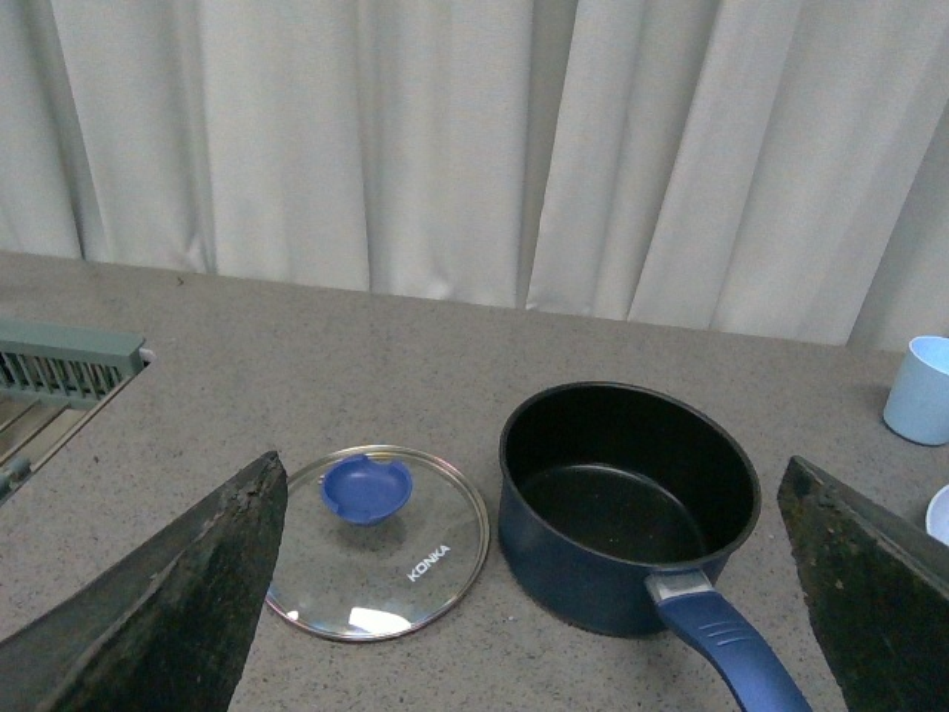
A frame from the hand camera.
**what move, relative to the hand itself, reaches the pot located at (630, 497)
Use inches.**
right: 4.5 inches, down: 10.2 inches, forward: 10.8 inches

